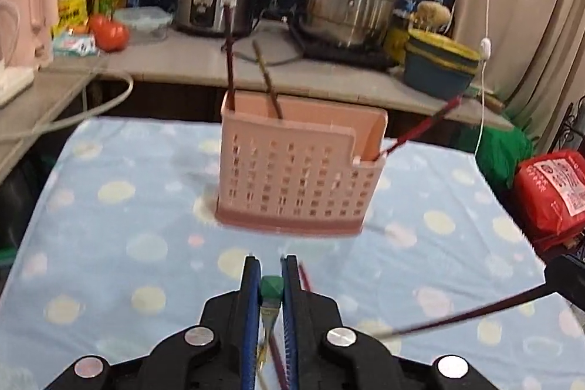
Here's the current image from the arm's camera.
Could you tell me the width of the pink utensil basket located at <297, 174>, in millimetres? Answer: About 181 mm
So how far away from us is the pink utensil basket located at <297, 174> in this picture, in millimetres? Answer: About 391 mm
